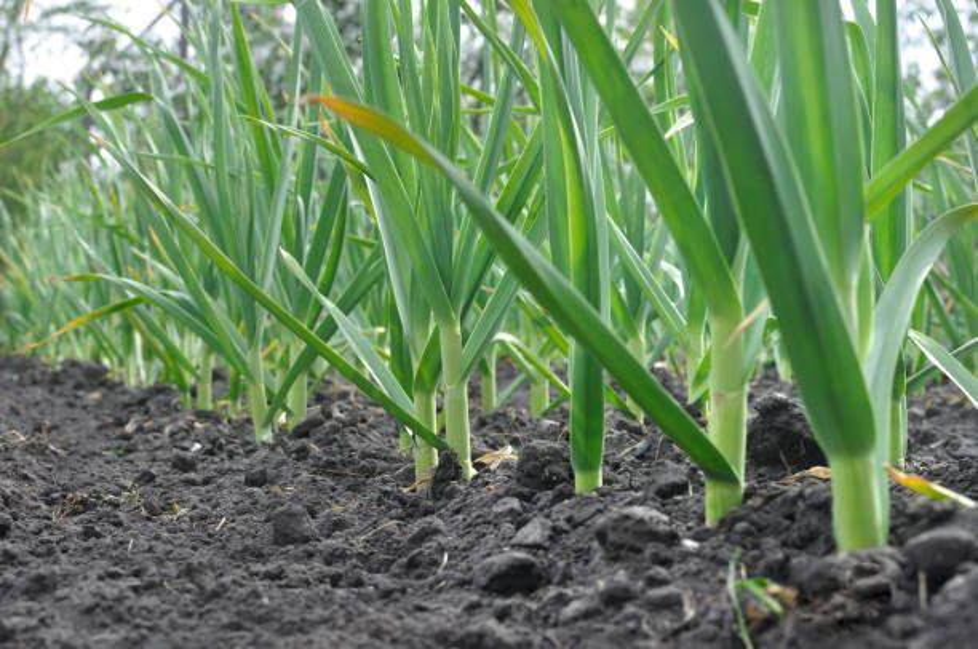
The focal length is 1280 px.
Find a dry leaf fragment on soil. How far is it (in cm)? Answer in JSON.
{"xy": [927, 488], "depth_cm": 57.9}
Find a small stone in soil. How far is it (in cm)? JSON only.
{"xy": [635, 529], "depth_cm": 63.2}
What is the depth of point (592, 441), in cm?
70.9
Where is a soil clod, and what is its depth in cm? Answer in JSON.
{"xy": [510, 573], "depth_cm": 64.4}
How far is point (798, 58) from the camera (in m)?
0.54
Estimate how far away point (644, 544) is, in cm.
63.0
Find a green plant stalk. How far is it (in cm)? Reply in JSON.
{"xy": [726, 414], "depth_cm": 62.2}
